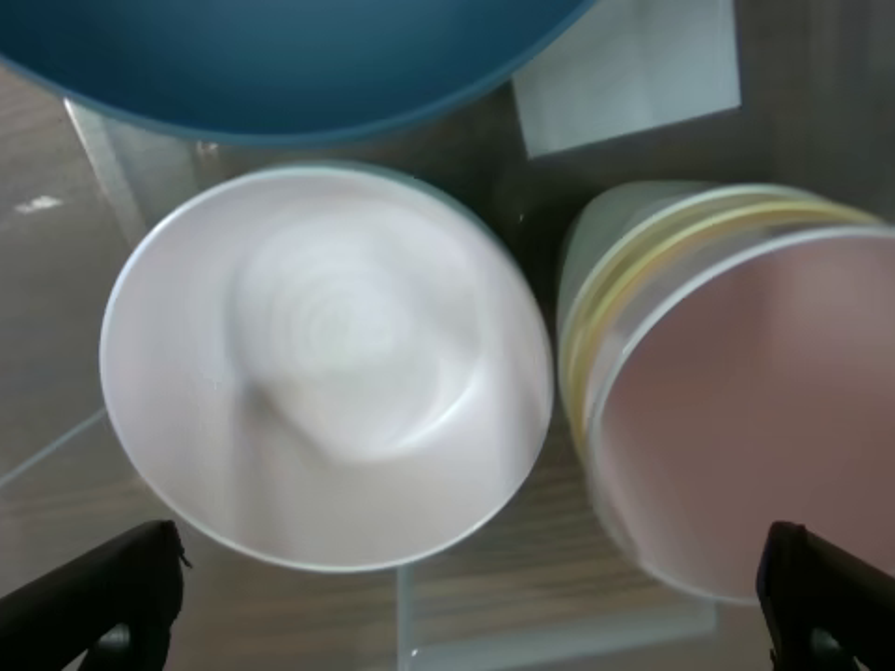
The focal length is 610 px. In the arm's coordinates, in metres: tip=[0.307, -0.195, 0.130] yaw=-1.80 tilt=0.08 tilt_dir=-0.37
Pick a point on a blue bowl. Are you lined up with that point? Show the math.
Blue bowl: pixel (226, 71)
Spot straight below the gripper: (470, 287)
Offset right in the picture ≈ -0.072 m
Offset up in the picture ≈ 0.072 m
Picture right, in the arm's axes = (cos(yaw), sin(yaw)) = (cos(-1.80), sin(-1.80)) = (-0.227, -0.974)
Picture up, in the arm's axes = (-sin(yaw), cos(yaw)) = (0.974, -0.227)
Move = offset right × picture right + offset up × picture up = -0.072 × (-0.227, -0.974) + 0.072 × (0.974, -0.227) = (0.086, 0.054) m
Goal = tip + move = (0.307, -0.195) + (0.086, 0.054) = (0.393, -0.141) m
Distance to move = √(0.086² + 0.054²) = 0.102 m
Lined up (within 0.02 m)? 0.102 ≥ 0.02, so no
